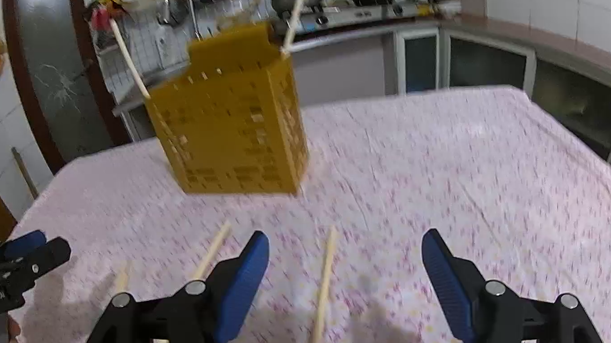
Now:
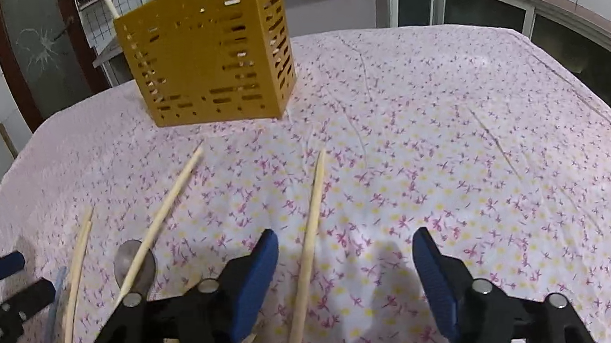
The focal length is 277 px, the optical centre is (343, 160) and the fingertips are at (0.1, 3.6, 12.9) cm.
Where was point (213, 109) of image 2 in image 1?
[236, 184]
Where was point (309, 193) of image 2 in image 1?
[321, 264]
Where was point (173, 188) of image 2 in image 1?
[207, 255]
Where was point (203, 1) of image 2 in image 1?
[226, 94]
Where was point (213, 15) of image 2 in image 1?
[236, 107]
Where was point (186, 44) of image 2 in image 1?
[211, 128]
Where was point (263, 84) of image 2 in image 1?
[281, 167]
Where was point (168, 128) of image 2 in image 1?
[195, 197]
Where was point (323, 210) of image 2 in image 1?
[332, 278]
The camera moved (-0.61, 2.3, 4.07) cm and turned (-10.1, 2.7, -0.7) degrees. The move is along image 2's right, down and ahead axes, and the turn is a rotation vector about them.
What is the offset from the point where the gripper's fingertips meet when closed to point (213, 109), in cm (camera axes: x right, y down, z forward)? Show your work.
In image 1: (236, 184)
Lens distortion: too large to triangulate
Estimated depth ≈ 23.4 cm
Right of the camera ≈ -12.1 cm
Down from the camera ≈ -4.7 cm
From the fingertips = (right, down, depth) - fingertips = (-12.1, -4.7, 23.4) - (0.1, 3.6, 12.9) = (-12.2, -8.3, 10.5) cm
Between the fingers? no
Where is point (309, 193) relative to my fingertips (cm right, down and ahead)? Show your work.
In image 1: (321, 264)
Lens distortion: too large to triangulate
Estimated depth ≈ 17.4 cm
Right of the camera = (x - centre x) × depth / focal length = (309 - 343) × 17.4 / 277 = -2.1 cm
Down from the camera = (y - centre y) × depth / focal length = (193 - 160) × 17.4 / 277 = 2.1 cm
From the fingertips = (right, down, depth) - fingertips = (-2.1, 2.1, 17.4) - (0.1, 3.6, 12.9) = (-2.2, -1.5, 4.5) cm
Between the fingers? no
